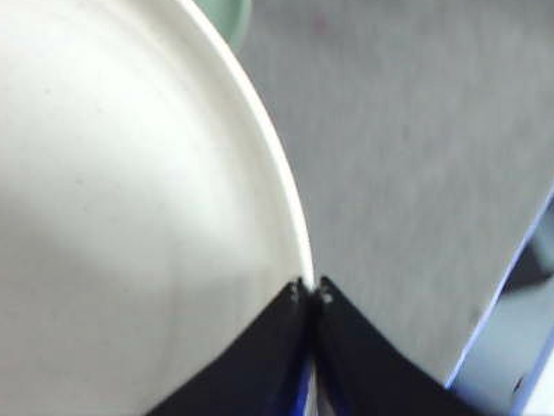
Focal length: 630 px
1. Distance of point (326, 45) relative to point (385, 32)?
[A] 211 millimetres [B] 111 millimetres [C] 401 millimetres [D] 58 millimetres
[D]
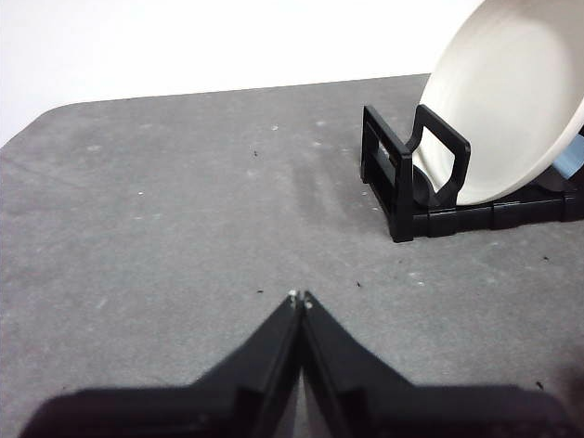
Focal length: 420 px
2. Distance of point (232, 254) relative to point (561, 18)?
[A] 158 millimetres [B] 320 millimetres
[B]
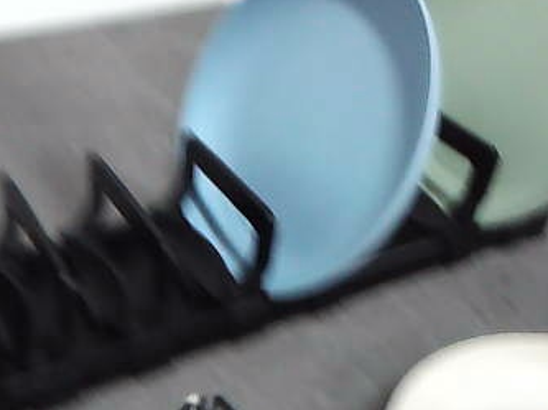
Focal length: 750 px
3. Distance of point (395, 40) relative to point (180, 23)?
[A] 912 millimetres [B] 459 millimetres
[B]
